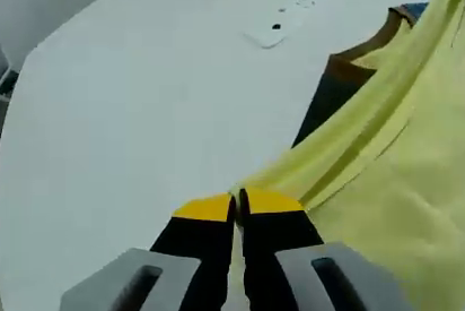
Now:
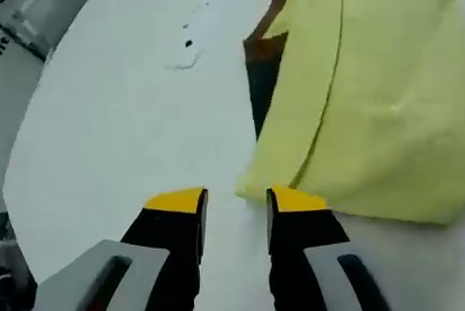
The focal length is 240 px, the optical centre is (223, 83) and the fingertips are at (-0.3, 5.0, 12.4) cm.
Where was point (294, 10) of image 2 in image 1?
[390, 54]
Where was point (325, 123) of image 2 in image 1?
[359, 177]
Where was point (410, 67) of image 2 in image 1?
[459, 183]
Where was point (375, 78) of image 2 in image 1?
[425, 169]
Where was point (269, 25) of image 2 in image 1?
[363, 54]
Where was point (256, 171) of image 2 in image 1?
[274, 174]
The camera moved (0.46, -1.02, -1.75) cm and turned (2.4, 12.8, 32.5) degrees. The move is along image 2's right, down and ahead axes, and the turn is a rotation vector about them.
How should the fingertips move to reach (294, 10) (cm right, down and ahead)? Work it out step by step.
Match in image 1: (390, 54)
Lens distortion: too large to triangulate
Estimated depth ≈ 22.4 cm
Right of the camera ≈ 7.0 cm
Down from the camera ≈ -7.2 cm
From the fingertips = (right, down, depth) − fingertips = (7.0, -7.2, 22.4) − (-0.3, 5.0, 12.4) = (7.3, -12.2, 10.0) cm
Would the fingertips close on that exact spot? no
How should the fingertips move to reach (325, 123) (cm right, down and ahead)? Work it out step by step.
Match in image 1: (359, 177)
Lens distortion: too large to triangulate
Estimated depth ≈ 15.7 cm
Right of the camera ≈ 7.2 cm
Down from the camera ≈ 2.9 cm
From the fingertips = (right, down, depth) − fingertips = (7.2, 2.9, 15.7) − (-0.3, 5.0, 12.4) = (7.5, -2.1, 3.3) cm
Would the fingertips close on that exact spot? no
